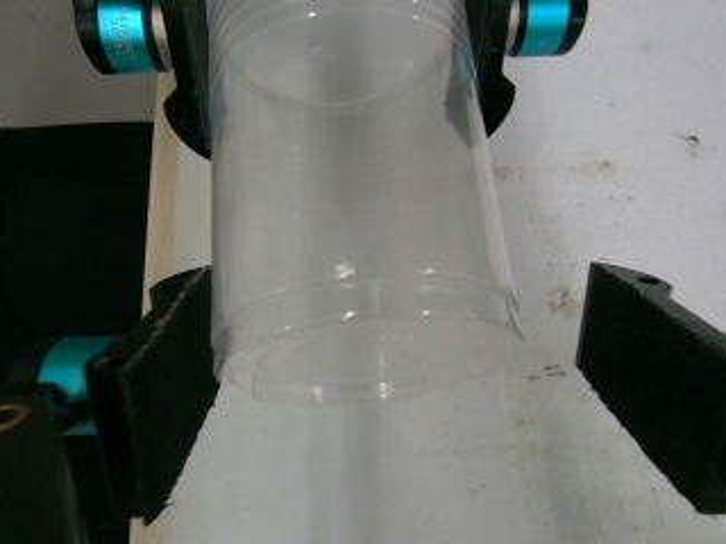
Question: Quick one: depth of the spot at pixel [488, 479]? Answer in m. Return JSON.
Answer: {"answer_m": 0.195}

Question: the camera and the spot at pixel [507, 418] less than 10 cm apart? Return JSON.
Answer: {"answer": false}

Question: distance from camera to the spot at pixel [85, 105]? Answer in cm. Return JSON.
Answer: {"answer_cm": 99.0}

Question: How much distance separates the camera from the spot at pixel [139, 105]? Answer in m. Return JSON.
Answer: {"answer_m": 0.996}

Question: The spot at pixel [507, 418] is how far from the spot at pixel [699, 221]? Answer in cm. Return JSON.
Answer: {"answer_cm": 13.7}

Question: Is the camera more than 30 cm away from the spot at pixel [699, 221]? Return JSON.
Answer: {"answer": false}

